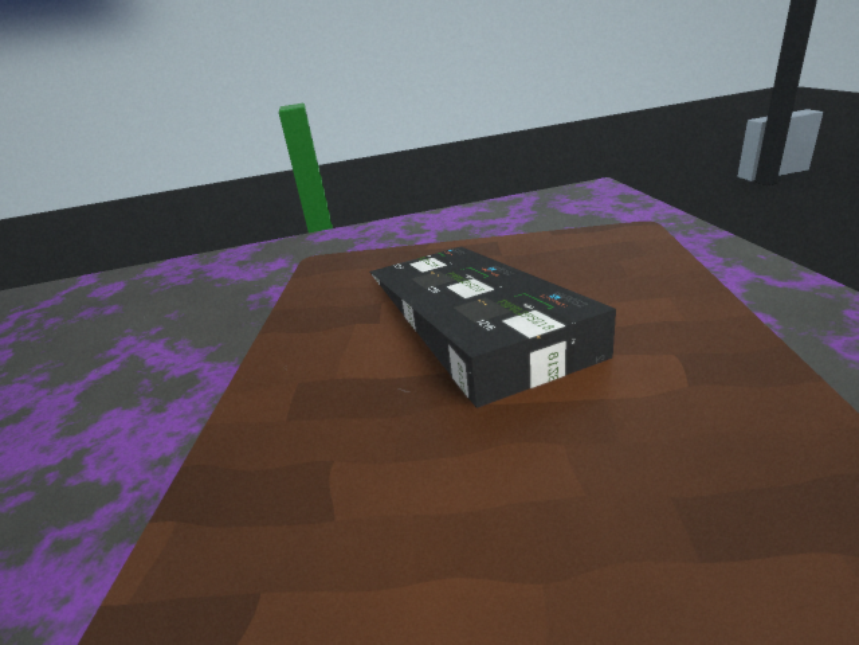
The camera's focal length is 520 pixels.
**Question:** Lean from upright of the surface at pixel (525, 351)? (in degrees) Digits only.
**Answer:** 0

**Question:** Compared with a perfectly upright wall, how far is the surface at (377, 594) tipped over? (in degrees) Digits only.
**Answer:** 90

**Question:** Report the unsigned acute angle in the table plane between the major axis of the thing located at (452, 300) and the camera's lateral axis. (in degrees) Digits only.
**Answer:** 68

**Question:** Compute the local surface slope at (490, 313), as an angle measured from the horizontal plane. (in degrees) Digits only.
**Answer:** 9

